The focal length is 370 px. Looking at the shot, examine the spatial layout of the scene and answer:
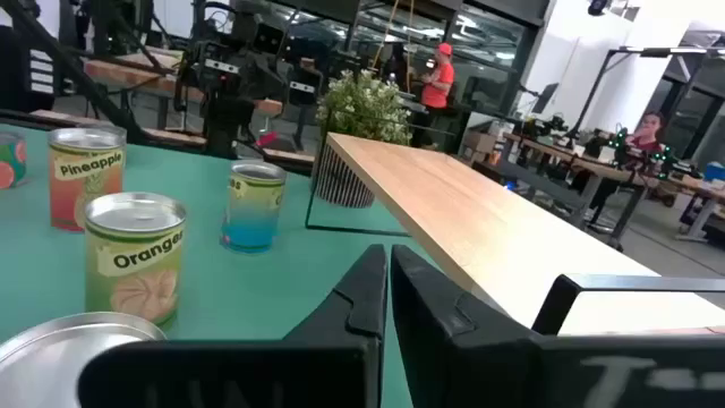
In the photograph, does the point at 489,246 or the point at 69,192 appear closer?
the point at 489,246

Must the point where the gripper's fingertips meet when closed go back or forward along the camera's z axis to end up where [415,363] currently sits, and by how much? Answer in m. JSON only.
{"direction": "back", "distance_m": 0.032}

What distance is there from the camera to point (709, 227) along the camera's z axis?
14.152 ft

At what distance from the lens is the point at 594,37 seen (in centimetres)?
434.1

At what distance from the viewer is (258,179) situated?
1.385ft

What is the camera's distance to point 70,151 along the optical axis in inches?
15.37

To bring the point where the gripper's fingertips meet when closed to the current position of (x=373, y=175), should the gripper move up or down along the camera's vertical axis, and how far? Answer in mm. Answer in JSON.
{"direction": "up", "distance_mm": 46}

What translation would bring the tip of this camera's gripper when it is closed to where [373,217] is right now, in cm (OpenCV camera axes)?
(1.3, 1.0, 58.9)

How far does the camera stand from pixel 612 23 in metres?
4.29

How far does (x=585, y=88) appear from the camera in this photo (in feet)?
14.62

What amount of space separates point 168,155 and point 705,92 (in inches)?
227.48

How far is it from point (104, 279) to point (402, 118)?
49.8 cm

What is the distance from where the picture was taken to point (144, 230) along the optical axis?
0.26m

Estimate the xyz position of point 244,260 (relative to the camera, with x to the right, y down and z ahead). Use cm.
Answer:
(-14.5, 7.2, 45.4)

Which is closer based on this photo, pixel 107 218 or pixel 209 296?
pixel 107 218

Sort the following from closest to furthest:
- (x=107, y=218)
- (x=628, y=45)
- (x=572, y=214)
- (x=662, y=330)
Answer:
(x=662, y=330) < (x=107, y=218) < (x=572, y=214) < (x=628, y=45)

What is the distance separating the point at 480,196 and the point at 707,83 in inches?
221.80

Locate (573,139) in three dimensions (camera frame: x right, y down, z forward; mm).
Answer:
(1891, -553, 3245)

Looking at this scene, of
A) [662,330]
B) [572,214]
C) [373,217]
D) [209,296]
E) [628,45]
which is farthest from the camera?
[628,45]

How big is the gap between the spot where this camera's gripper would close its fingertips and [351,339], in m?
0.05

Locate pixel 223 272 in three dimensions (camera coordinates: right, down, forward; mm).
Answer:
(-158, 81, 422)

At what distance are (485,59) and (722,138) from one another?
288.8cm

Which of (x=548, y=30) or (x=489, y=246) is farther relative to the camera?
(x=548, y=30)

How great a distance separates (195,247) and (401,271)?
43.0 centimetres

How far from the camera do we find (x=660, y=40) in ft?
13.70

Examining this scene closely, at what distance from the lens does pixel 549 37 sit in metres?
4.42
